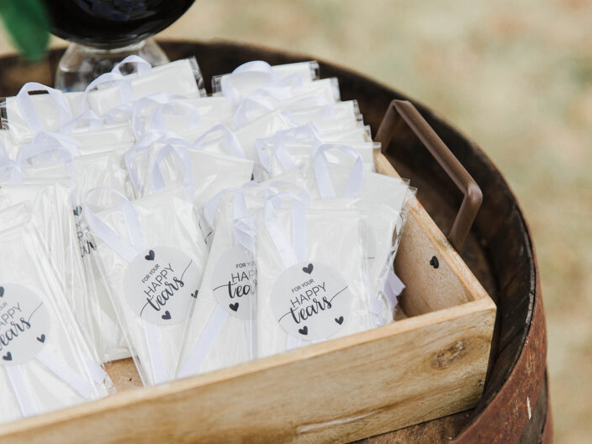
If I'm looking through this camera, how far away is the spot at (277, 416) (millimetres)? approx. 594 mm
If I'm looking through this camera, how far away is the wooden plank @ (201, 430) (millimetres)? approx. 581 mm
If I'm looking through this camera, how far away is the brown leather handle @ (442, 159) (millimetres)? approx. 657 mm
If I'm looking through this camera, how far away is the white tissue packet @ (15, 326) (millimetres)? approx. 615 mm
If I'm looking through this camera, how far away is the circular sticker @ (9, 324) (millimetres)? approx. 614 mm
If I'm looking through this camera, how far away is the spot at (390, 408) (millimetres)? approx. 623 mm
